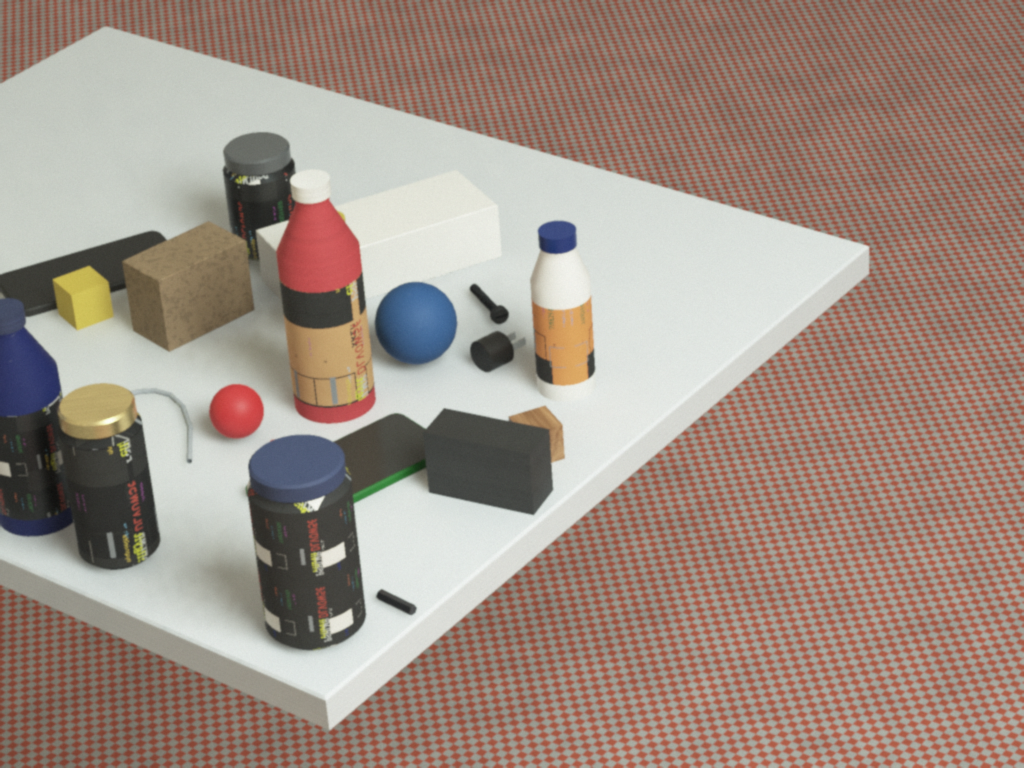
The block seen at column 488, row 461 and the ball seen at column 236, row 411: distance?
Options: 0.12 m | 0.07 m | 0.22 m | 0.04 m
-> 0.22 m
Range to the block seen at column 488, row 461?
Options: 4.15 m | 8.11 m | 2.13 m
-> 2.13 m
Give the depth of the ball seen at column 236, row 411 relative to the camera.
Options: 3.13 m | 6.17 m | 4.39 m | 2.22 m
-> 2.22 m
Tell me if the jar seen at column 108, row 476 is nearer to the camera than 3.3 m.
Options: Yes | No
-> Yes
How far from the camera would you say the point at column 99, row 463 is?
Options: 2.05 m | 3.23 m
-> 2.05 m
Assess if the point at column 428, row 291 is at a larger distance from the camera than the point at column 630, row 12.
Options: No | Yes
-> No
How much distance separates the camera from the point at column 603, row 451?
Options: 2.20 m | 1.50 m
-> 2.20 m
